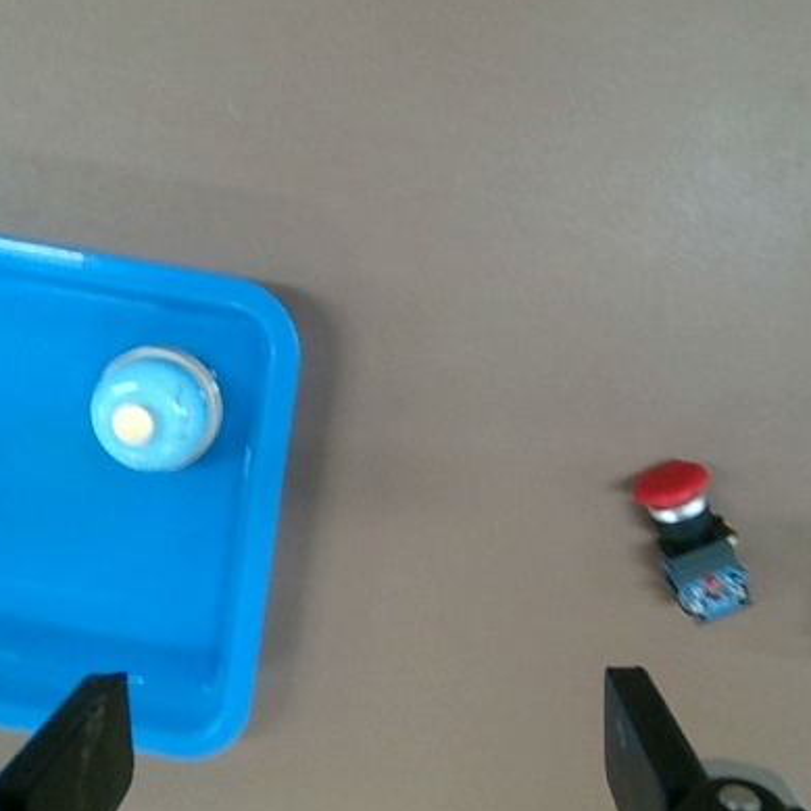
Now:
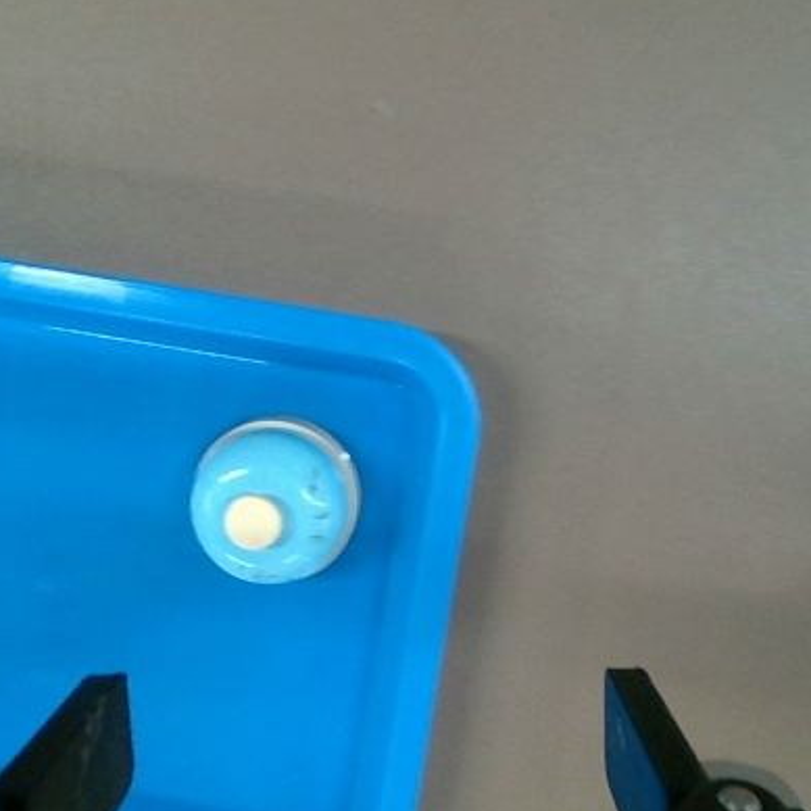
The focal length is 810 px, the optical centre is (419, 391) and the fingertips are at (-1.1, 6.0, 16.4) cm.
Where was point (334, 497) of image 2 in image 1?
[196, 407]
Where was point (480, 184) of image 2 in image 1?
[310, 171]
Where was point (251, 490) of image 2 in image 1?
[133, 401]
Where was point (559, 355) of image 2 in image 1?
[370, 302]
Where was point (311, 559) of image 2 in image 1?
[181, 453]
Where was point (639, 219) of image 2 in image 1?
[431, 199]
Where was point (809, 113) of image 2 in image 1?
[560, 120]
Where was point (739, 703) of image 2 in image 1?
[505, 564]
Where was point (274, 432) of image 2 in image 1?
[153, 359]
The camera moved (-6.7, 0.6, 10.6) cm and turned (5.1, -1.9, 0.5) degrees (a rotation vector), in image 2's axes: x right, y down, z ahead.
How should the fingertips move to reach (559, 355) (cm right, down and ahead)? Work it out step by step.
Same point in image 1: (370, 302)
Lens distortion: small
With the camera's turn undone = (370, 302) rotated by (-5.1, 1.9, -0.5) degrees = (397, 375)
Shift in x = 397 - 559 = -162 px
Pixels from centre = 397 - 419 = -22 px
Depth = (focal length × move right - pixels from centre × move ahead) / shift = (810 × (-6.7) - (-22) × 10.6) / (-162) = (-5427 - (-233.2)) / (-162) = -5193.8 / (-162) = 32.1 cm
Right of the camera = (x - centre x) × depth / focal length = (559 - 419) × 32.1 / 810 = 5.5 cm
Down from the camera = (y - centre y) × depth / focal length = (355 - 391) × 32.1 / 810 = -1.4 cm
From the fingertips = (right, down, depth) - fingertips = (5.5, -1.4, 32.1) - (-1.1, 6.0, 16.4) = (6.6, -7.4, 15.7) cm
Between the fingers? no
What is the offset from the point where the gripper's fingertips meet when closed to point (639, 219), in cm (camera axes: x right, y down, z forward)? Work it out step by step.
Same point in image 1: (431, 199)
Lens distortion: small
With the camera's turn undone = (431, 199) rotated by (-5.1, 1.9, -0.5) degrees = (456, 273)
Shift in x = 456 - 639 = -183 px
Pixels from centre = 456 - 419 = 37 px
Depth = (focal length × move right - pixels from centre × move ahead) / shift = (810 × (-6.7) - 37 × 10.6) / (-183) = (-5427 - 392.2) / (-183) = -5819.2 / (-183) = 31.8 cm
Right of the camera = (x - centre x) × depth / focal length = (639 - 419) × 31.8 / 810 = 8.6 cm
Down from the camera = (y - centre y) × depth / focal length = (219 - 391) × 31.8 / 810 = -6.8 cm
From the fingertips = (right, down, depth) - fingertips = (8.6, -6.8, 31.8) - (-1.1, 6.0, 16.4) = (9.7, -12.8, 15.4) cm
Between the fingers? no
